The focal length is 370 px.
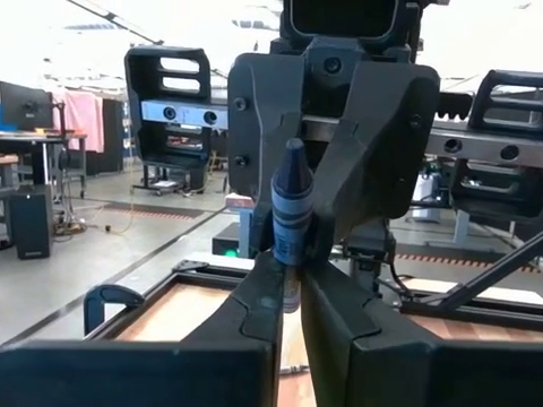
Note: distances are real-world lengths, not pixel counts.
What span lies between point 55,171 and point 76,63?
5.530 feet

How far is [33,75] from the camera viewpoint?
4.892 m

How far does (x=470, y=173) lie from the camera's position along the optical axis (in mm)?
161

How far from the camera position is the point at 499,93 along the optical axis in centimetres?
14.5

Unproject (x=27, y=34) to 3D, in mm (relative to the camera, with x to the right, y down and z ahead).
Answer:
(-3169, -2199, 4619)

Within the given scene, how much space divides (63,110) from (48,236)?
191.2 centimetres

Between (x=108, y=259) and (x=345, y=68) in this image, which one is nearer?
(x=345, y=68)

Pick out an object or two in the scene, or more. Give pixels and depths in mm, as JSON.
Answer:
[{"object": "blue-grey crayon", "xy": [289, 209], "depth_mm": 82}]

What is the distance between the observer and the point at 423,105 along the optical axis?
0.407 feet

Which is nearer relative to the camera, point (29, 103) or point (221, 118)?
point (221, 118)

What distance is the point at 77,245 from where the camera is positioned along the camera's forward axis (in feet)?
11.587

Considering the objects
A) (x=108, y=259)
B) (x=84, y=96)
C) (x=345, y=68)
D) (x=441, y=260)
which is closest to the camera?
(x=345, y=68)

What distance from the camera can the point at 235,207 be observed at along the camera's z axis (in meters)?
1.720

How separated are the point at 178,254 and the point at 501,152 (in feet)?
11.392

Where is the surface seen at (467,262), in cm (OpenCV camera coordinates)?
(182.5, 55.4, 345.7)

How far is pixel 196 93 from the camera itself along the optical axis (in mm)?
171

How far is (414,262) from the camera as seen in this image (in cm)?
338.7

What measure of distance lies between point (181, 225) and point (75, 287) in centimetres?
187.8
